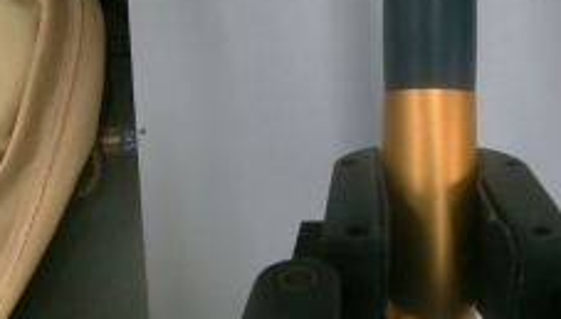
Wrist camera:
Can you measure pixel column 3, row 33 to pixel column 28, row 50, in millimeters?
Measured in 3D, the distance from pixel column 3, row 33 to pixel column 28, row 50 is 13 millimeters.
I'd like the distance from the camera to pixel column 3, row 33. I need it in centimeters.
From the viewpoint of this photo, pixel column 3, row 33 is 25.4 centimeters away.
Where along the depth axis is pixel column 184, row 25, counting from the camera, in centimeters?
The estimated depth of pixel column 184, row 25 from the camera is 20.0 centimeters.
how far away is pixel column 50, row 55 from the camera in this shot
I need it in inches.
Measured from the camera, pixel column 50, row 55 is 10.1 inches away.
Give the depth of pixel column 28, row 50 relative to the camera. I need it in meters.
Pixel column 28, row 50 has a depth from the camera of 0.253 meters.
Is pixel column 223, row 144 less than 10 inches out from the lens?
yes
